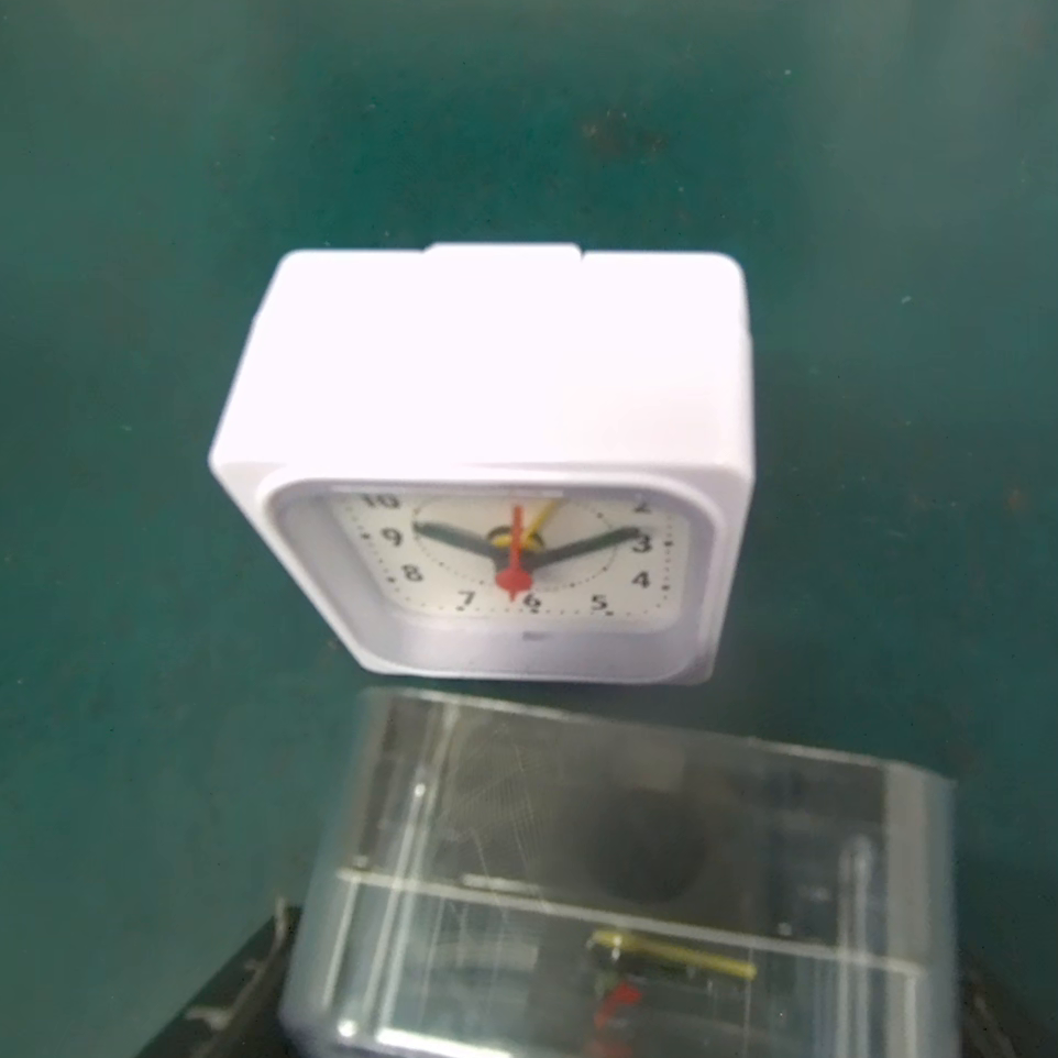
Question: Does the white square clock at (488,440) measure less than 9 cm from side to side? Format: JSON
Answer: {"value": true}

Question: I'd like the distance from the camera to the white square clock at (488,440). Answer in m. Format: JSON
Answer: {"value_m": 0.083}

